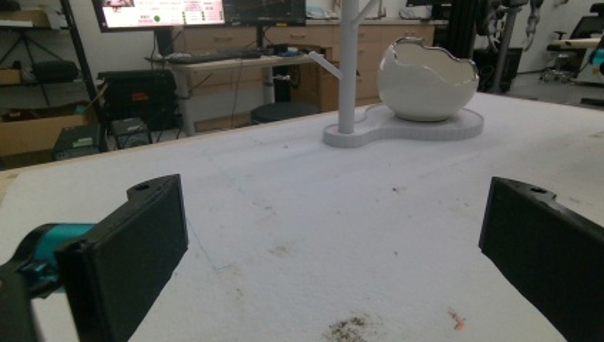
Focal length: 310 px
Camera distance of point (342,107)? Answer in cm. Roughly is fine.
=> 38 cm, roughly.
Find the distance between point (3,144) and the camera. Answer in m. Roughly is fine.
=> Maybe 1.98 m.
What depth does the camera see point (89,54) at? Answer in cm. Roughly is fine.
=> 255 cm or so.
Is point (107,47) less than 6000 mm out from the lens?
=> yep
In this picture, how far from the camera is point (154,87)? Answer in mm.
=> I'd estimate 2469 mm.
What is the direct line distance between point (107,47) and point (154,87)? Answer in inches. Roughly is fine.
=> ~24 in
